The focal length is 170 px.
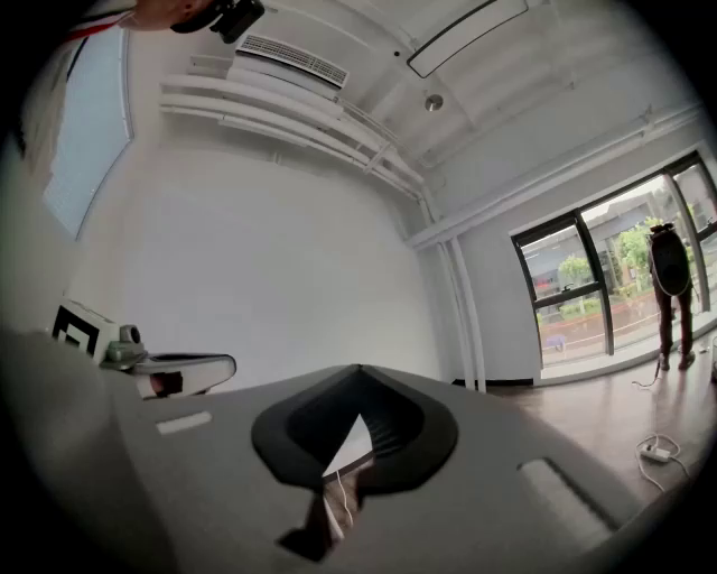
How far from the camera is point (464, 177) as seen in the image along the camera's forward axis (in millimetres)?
1714

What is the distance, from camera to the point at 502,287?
1.519 meters

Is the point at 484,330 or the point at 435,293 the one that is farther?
the point at 435,293

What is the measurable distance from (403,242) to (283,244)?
143.8 cm

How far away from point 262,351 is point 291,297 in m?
0.365

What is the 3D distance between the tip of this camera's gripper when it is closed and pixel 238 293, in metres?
0.998

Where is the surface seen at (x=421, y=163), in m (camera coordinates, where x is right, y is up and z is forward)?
(0.791, 1.600, 1.951)

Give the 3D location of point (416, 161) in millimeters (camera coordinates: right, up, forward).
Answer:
(742, 1677, 2032)

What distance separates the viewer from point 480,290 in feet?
5.559

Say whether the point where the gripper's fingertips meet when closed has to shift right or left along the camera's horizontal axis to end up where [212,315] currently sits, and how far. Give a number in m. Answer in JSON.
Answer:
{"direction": "left", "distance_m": 0.778}

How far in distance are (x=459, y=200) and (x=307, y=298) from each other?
2.017 metres

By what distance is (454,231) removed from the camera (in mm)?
1730

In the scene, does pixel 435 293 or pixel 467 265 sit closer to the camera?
pixel 467 265

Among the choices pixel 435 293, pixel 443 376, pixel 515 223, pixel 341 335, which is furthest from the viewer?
pixel 435 293

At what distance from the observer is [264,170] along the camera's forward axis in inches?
44.79

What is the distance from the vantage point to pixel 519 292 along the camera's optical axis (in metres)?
1.386

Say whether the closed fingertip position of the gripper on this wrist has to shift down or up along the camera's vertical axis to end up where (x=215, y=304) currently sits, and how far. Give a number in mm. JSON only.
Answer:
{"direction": "down", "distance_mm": 70}

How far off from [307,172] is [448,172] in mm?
1764

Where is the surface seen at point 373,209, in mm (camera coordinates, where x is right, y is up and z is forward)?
(120, 846, 1887)

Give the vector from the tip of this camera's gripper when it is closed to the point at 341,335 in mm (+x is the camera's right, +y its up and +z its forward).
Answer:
(-149, -329, 1042)

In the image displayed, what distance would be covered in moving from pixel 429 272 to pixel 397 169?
1386 millimetres

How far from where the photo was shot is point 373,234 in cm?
172.5

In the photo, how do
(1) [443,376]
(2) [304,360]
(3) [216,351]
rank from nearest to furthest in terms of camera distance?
1. (3) [216,351]
2. (2) [304,360]
3. (1) [443,376]

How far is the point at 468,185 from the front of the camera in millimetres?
1677

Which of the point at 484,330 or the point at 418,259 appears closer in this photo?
the point at 484,330

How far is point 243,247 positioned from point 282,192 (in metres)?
0.588

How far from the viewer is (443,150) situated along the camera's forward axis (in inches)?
72.61
